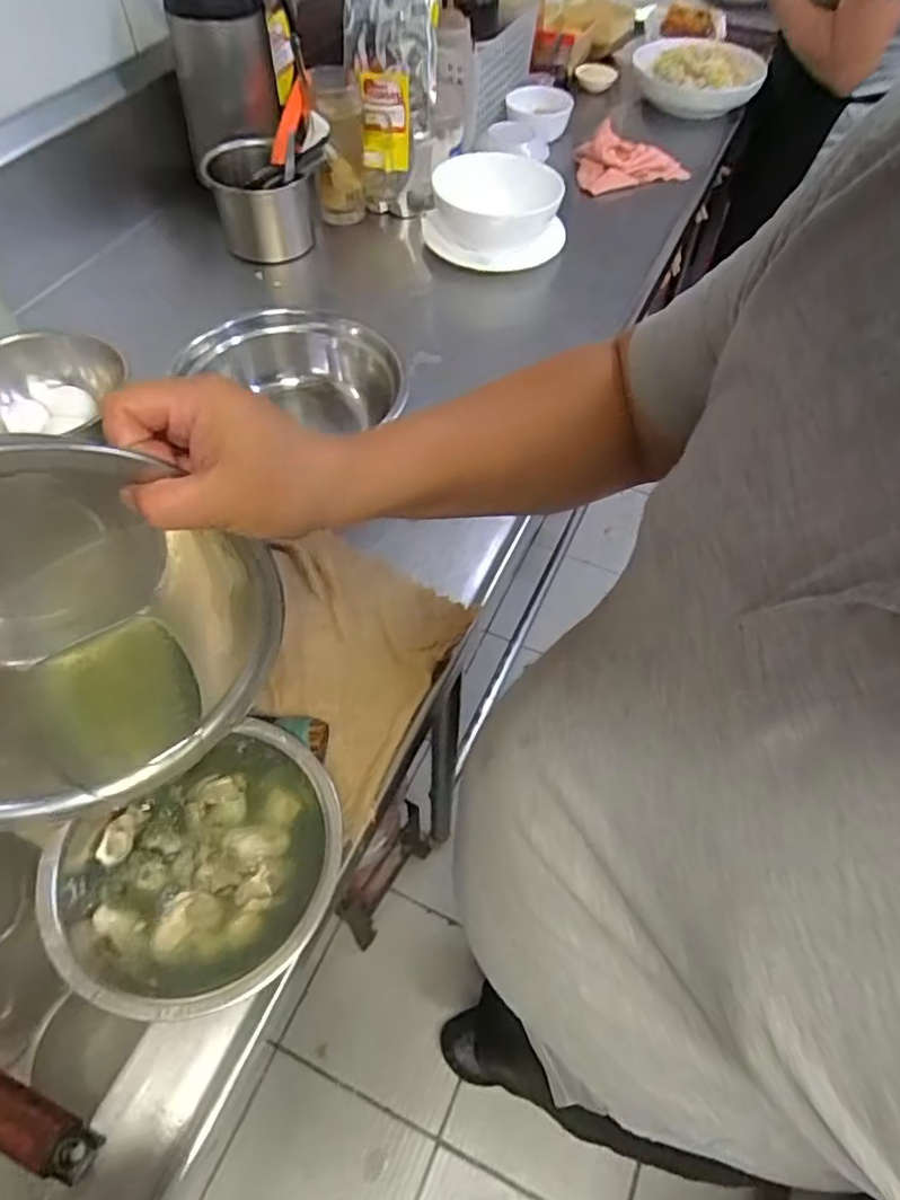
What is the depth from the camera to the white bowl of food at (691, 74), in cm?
118.5
